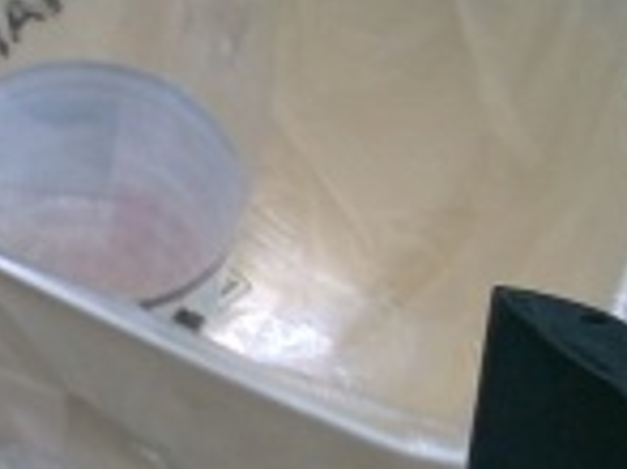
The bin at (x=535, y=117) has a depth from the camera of 0.27 m.
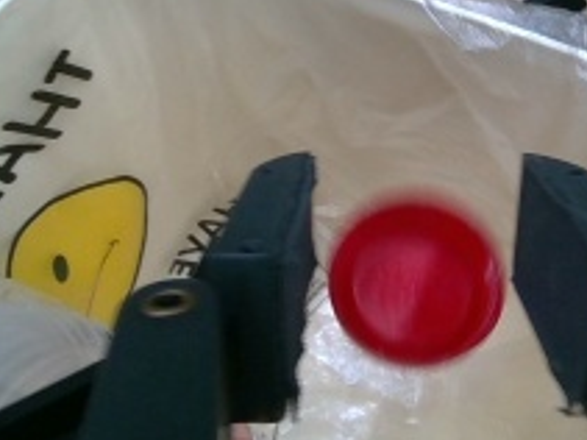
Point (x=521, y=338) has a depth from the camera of 0.23 m.
